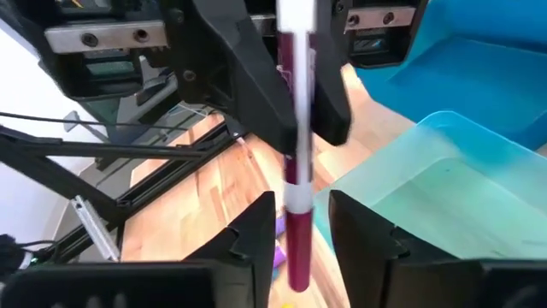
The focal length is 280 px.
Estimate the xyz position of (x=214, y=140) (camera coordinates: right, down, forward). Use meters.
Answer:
(-0.134, -0.028, 0.579)

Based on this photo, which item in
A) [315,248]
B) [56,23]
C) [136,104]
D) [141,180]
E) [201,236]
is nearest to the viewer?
[56,23]

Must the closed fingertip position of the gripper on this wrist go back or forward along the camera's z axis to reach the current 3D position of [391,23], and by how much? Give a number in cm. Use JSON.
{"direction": "forward", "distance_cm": 3.7}

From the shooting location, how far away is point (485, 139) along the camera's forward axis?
26.1 cm

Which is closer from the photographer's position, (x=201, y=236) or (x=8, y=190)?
(x=201, y=236)

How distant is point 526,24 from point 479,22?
0.06 metres

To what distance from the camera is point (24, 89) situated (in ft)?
7.36

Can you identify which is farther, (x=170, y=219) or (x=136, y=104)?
(x=136, y=104)

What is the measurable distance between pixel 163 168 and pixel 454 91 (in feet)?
1.81

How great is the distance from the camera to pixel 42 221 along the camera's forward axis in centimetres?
236.8

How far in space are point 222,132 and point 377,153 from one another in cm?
37.7

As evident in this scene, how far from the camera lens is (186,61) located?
114mm

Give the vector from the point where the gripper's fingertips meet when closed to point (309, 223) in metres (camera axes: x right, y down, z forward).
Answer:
(0.001, 0.007, -0.006)

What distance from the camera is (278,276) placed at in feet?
1.10

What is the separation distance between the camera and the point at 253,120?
0.288 feet

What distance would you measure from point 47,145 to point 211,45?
19.99 inches

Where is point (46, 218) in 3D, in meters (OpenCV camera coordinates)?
(-2.059, 0.570, 2.432)

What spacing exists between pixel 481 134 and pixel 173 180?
0.52 m

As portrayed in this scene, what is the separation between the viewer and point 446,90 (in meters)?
0.39

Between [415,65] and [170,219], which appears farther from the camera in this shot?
[170,219]

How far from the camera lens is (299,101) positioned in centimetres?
8.5

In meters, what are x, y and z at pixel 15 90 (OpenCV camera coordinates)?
(-2.128, -0.518, 2.221)

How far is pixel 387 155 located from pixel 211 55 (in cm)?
24.3

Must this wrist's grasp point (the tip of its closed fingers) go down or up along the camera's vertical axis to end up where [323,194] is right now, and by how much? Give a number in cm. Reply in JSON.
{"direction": "down", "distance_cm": 2.5}

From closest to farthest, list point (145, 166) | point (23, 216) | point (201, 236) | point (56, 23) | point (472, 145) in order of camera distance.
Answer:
1. point (56, 23)
2. point (472, 145)
3. point (201, 236)
4. point (145, 166)
5. point (23, 216)

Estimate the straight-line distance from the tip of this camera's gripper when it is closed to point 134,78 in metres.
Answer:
0.10

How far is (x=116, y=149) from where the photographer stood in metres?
0.50
